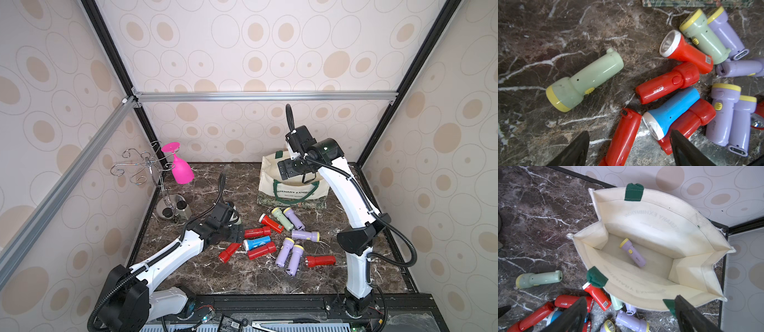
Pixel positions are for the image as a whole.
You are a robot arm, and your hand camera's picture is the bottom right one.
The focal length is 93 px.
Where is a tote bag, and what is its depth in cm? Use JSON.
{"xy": [656, 220], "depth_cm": 27.3}
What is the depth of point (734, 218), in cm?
44.2
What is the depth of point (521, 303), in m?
0.33
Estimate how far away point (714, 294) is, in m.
0.17
